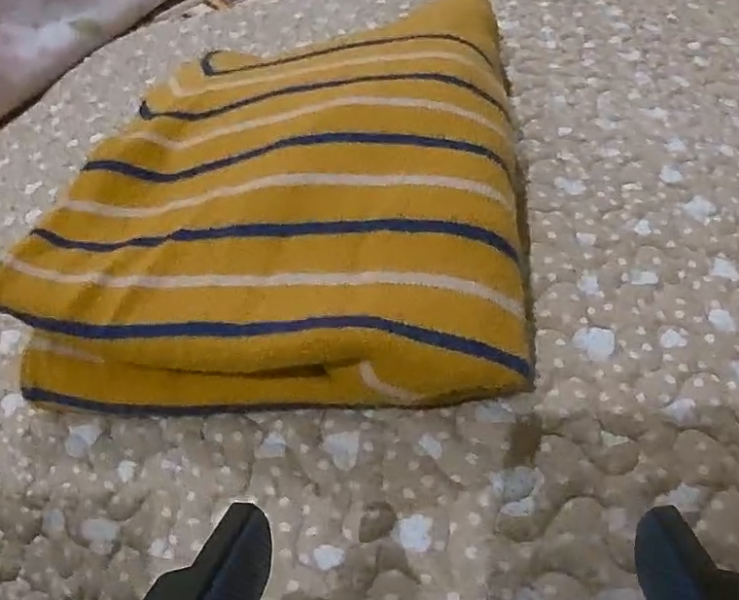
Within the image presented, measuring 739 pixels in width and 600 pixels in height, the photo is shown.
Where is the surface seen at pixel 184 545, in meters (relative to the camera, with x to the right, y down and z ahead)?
(-0.063, 0.078, 0.177)

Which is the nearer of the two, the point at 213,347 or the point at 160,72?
the point at 213,347

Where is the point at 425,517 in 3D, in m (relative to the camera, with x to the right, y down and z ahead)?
(0.016, 0.065, 0.169)

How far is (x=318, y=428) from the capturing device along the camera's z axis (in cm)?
19.8

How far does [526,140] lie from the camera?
11.77 inches

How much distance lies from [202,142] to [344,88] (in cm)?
6.7

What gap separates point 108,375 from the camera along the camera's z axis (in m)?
0.212

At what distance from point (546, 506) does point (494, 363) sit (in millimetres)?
46

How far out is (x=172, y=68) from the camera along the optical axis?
499 mm

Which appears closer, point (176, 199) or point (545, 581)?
point (545, 581)

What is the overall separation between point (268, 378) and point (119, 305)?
6.1 centimetres

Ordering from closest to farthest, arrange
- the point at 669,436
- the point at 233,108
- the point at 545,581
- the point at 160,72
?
the point at 545,581 < the point at 669,436 < the point at 233,108 < the point at 160,72

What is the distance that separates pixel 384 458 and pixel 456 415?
0.028m

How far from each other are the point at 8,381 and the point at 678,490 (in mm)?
287

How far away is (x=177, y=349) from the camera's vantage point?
18.8 cm

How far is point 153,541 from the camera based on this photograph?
0.592 feet

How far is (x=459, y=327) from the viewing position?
0.564 ft

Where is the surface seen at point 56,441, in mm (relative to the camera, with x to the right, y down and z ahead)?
(-131, 55, 219)

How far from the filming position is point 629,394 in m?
0.183

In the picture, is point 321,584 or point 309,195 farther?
point 309,195

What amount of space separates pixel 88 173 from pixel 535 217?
0.200 m

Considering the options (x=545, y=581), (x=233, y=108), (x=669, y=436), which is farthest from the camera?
(x=233, y=108)

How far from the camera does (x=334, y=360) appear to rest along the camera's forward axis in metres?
0.178
